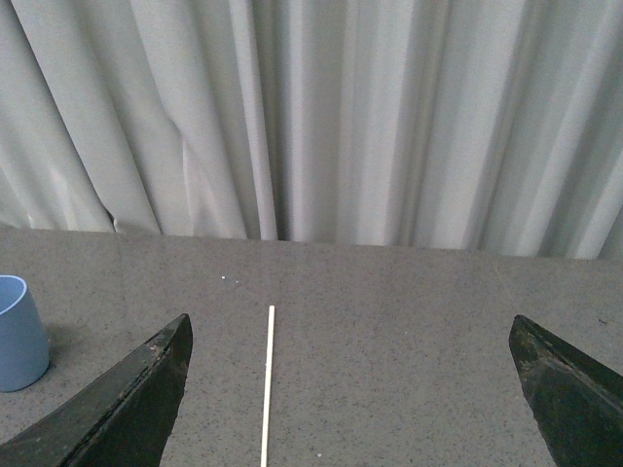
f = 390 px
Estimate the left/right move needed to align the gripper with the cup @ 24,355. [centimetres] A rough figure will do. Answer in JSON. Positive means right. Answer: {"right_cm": -30}
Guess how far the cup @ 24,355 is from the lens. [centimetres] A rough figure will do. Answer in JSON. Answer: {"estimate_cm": 40}
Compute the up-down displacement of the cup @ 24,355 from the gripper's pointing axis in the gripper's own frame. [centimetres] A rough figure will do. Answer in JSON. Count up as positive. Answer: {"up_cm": -23}
